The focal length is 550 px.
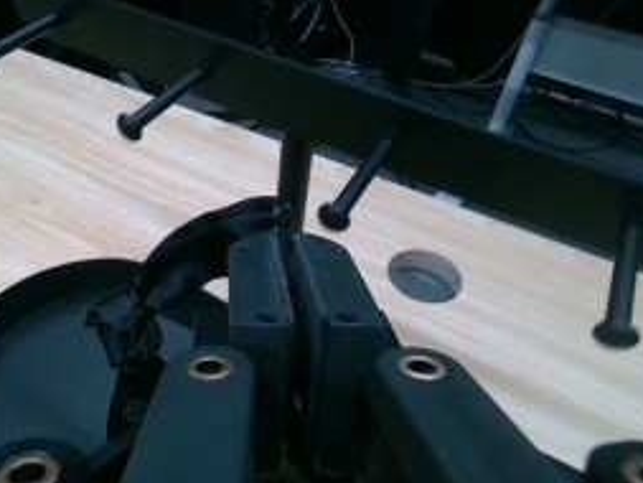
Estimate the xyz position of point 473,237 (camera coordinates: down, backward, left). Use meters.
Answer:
(-0.002, -0.421, -0.108)

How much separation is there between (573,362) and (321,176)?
22.0 cm

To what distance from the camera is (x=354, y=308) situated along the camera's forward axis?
0.271 feet

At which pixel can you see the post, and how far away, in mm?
(293,169), 200 mm

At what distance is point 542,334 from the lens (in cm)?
36.2

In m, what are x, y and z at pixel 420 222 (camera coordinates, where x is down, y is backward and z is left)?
(-0.014, -0.427, -0.071)

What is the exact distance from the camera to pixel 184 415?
0.200 ft

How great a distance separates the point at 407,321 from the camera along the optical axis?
1.165ft

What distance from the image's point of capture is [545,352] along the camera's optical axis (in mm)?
352

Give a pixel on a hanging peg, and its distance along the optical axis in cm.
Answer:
(621, 293), 13.5 cm

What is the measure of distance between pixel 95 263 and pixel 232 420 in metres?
0.288

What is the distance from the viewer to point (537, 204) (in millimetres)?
164

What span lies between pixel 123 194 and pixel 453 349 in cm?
26.2

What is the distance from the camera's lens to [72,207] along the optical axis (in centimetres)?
39.5

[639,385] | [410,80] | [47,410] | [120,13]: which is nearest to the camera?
[120,13]

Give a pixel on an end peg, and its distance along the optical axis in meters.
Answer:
[16,39], 0.180 meters

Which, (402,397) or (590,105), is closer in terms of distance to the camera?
(402,397)

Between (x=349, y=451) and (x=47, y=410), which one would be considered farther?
(x=47, y=410)

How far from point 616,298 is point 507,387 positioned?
21.0 centimetres

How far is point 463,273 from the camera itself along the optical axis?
0.392 m
